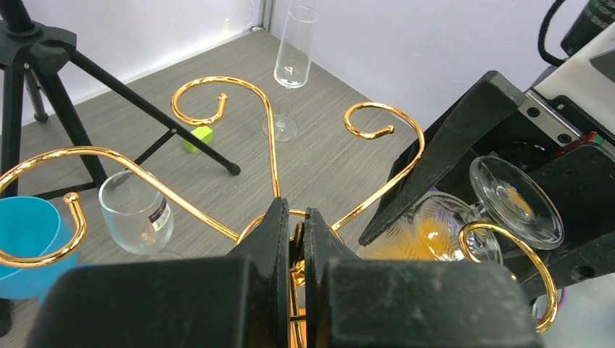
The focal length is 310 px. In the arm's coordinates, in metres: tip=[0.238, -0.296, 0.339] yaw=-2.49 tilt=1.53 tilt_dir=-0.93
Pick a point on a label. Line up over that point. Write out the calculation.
Label: pixel (159, 217)
Going straight down, the gripper lands at: (251, 341)
Error right in the image ≈ -0.103 m
Error up in the image ≈ 0.065 m
Image right, in the arm's axes = (cos(yaw), sin(yaw)) = (cos(-2.49), sin(-2.49)) = (-0.795, -0.606)
Image up, in the arm's axes = (-sin(yaw), cos(yaw)) = (0.606, -0.795)
Move = error right · image right + error up · image up = -0.103 · (-0.795, -0.606) + 0.065 · (0.606, -0.795) = (0.121, 0.011) m
Target = tip + move = (0.238, -0.296) + (0.121, 0.011) = (0.359, -0.285) m
Length of the move = √(0.121² + 0.011²) = 0.121 m
Lined up already (within 0.02 m)? 0.121 ≥ 0.02, so no
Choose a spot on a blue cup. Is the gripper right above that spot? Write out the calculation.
Blue cup: pixel (35, 232)
Going straight down, the gripper lands at: (251, 341)
Error right in the image ≈ -0.241 m
Error up in the image ≈ 0.075 m
Image right, in the arm's axes = (cos(yaw), sin(yaw)) = (cos(-2.49), sin(-2.49)) = (-0.795, -0.606)
Image up, in the arm's axes = (-sin(yaw), cos(yaw)) = (0.606, -0.795)
Move = error right · image right + error up · image up = -0.241 · (-0.795, -0.606) + 0.075 · (0.606, -0.795) = (0.237, 0.086) m
Target = tip + move = (0.238, -0.296) + (0.237, 0.086) = (0.475, -0.210) m
Length of the move = √(0.237² + 0.086²) = 0.252 m
Lined up (within 0.02 m)? 0.252 ≥ 0.02, so no
